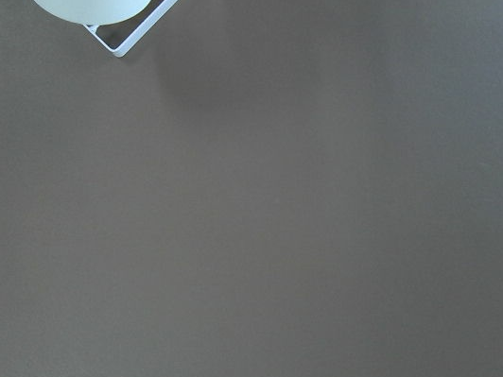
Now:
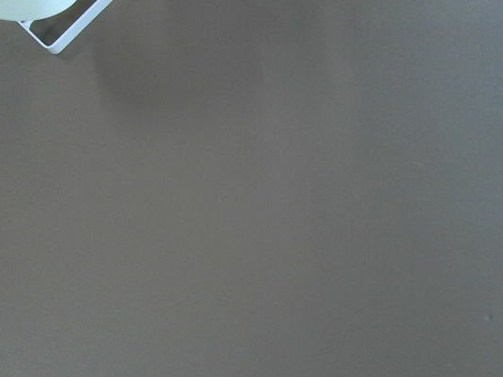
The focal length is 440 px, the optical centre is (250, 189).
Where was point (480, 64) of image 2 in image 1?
out of view
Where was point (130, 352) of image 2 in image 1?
[189, 349]
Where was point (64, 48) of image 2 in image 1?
[128, 51]
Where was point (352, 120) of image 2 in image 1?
[412, 119]
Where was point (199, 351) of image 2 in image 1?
[257, 349]
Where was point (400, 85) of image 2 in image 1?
[461, 83]
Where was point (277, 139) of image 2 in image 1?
[335, 138]
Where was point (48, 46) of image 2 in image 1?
[113, 49]
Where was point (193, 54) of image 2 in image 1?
[252, 55]
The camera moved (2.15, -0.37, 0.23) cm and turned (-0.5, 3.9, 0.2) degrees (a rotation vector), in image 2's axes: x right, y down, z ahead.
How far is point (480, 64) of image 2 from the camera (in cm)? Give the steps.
In image 1: out of view, so can't triangulate
Estimated depth: about 35.1 cm
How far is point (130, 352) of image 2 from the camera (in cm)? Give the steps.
In image 1: (189, 349)
Lens distortion: small
With the camera's turn undone = (189, 349) rotated by (0.5, -3.9, -0.2) degrees = (159, 347)
Shift in x = 159 - 130 = 29 px
Pixels from centre = 159 - 250 = -91 px
Depth = (focal length * move right - pixels from centre * move ahead) / shift = (440 * 2.15 - (-91) * 0.23) / 29 = (946 - (-20.93)) / 29 = 966.93 / 29 = 33.3 cm
